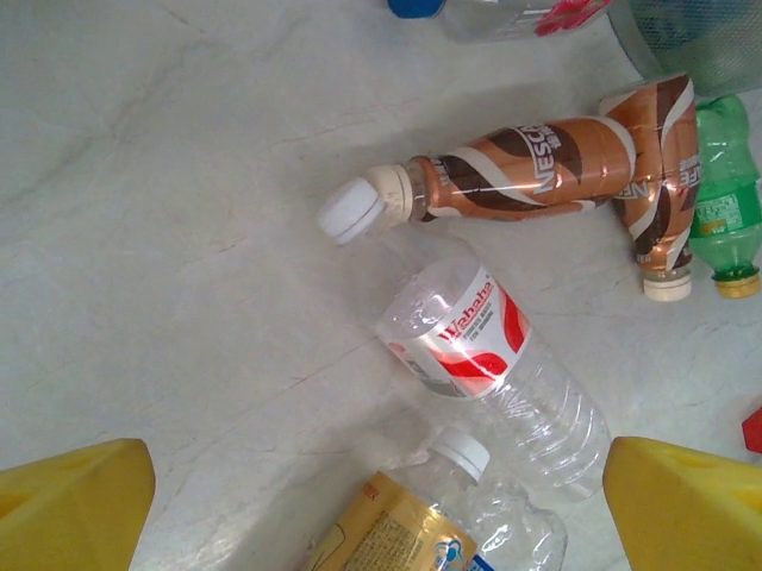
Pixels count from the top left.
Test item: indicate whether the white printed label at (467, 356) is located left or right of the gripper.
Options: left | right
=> right
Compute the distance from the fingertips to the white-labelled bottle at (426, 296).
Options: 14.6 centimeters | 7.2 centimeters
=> 14.6 centimeters
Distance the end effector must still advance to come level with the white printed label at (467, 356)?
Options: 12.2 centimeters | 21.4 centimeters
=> 12.2 centimeters
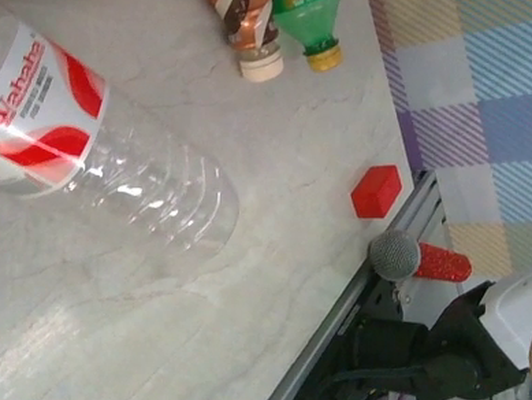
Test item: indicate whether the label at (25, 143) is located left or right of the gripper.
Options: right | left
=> left
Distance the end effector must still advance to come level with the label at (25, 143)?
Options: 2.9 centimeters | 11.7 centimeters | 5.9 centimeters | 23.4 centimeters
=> 11.7 centimeters
